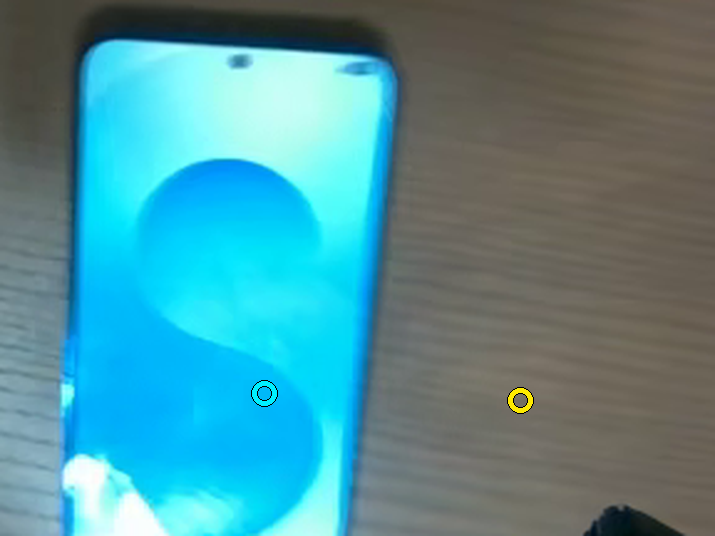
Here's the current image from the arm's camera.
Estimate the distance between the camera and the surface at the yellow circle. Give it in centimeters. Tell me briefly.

Estimated at 23.1 cm.

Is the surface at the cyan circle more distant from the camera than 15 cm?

Yep

